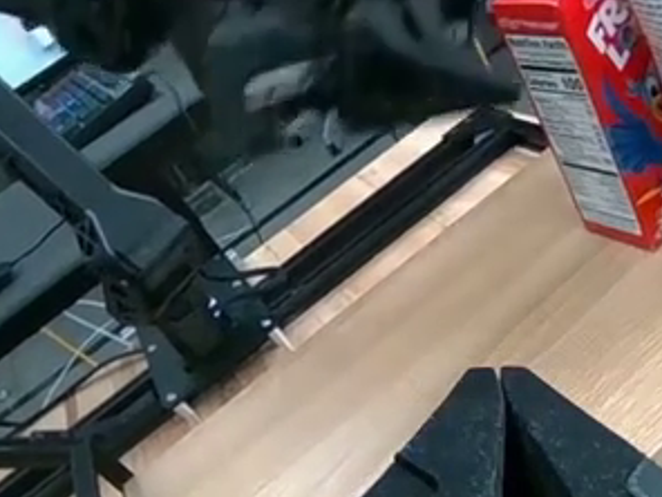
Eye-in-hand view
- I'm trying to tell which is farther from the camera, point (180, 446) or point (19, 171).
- point (19, 171)
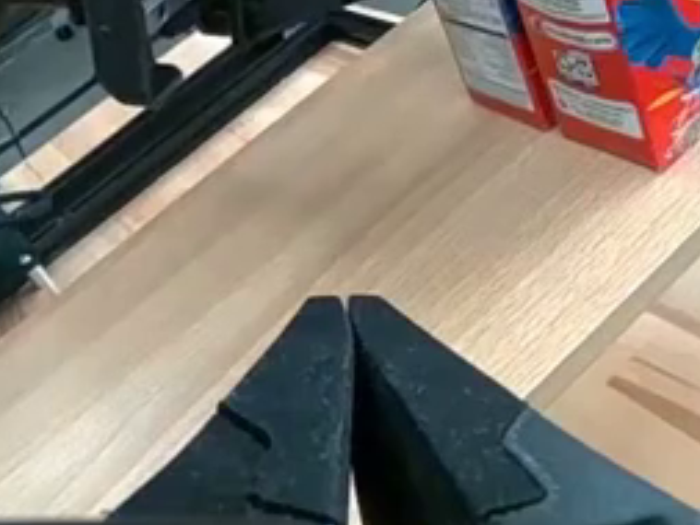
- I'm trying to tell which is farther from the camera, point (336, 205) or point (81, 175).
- point (81, 175)
